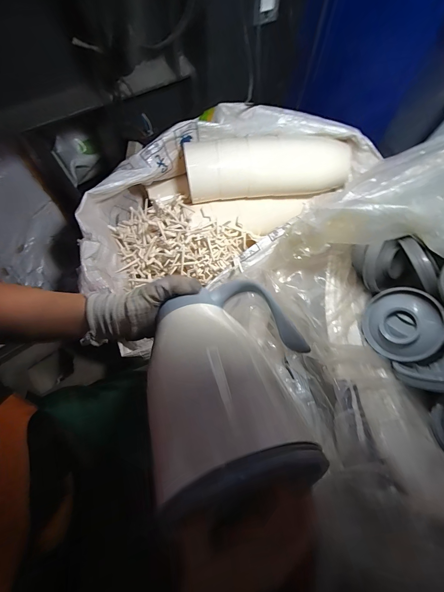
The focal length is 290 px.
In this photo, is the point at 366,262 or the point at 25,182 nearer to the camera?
the point at 366,262

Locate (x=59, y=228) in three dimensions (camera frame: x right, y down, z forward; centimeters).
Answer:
(-47.0, -19.4, 84.3)

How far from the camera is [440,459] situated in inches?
18.81

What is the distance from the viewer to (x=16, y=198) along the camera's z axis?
821mm

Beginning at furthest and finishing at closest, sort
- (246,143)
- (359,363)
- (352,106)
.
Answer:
(352,106), (246,143), (359,363)

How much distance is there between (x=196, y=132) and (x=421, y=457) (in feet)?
2.60

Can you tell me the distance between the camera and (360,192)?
1.673 ft

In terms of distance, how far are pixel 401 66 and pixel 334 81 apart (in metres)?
0.15

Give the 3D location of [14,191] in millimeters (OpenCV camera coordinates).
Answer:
(-583, -294, 818)

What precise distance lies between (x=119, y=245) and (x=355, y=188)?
53.8cm

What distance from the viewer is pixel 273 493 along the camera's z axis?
21.0 centimetres

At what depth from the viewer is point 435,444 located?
48.9cm

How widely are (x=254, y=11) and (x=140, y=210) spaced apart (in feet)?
1.71

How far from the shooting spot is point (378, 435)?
502 millimetres

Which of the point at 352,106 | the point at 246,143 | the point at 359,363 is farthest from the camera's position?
the point at 352,106

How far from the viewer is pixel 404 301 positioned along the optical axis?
56.8 centimetres

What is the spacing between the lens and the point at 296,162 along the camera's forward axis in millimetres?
671

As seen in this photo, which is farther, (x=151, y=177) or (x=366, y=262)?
(x=151, y=177)

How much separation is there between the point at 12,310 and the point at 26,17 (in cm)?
41.6

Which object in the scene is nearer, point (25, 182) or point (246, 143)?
point (246, 143)

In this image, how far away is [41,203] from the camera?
0.84m

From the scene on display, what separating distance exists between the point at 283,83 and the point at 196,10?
0.32m

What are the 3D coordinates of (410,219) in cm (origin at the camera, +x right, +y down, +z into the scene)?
(26.7, -10.9, 41.5)
